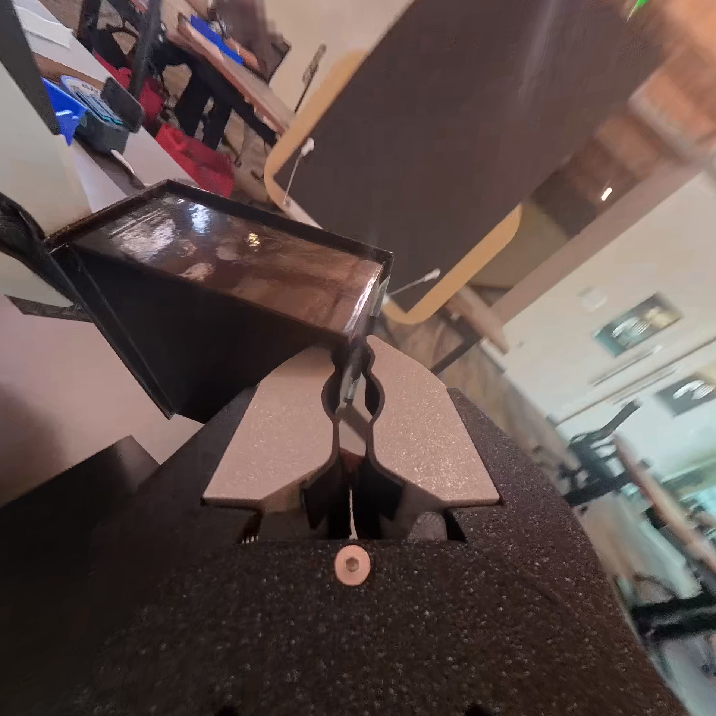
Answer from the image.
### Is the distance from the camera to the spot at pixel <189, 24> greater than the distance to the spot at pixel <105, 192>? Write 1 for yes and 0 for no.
1

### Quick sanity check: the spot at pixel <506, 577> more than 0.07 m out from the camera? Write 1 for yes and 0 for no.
0

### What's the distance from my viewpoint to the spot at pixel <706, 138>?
Roughly 3.21 m from the viewpoint.

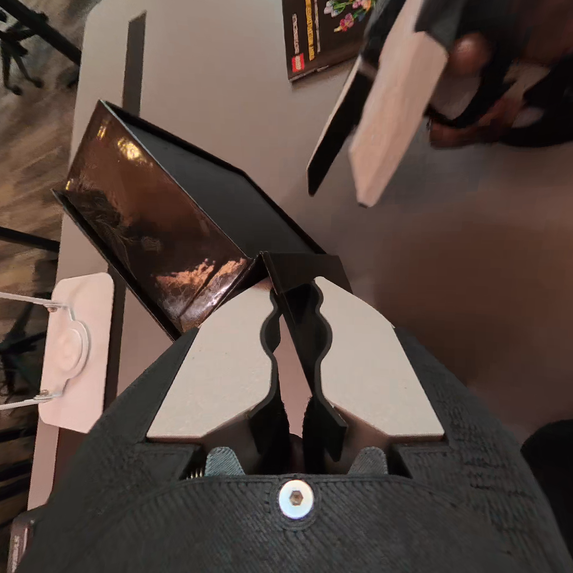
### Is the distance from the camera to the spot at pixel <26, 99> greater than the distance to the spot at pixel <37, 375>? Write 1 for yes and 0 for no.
1

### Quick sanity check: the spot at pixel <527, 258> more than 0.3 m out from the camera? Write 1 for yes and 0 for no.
0

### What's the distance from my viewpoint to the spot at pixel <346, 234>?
Roughly 0.27 m from the viewpoint.

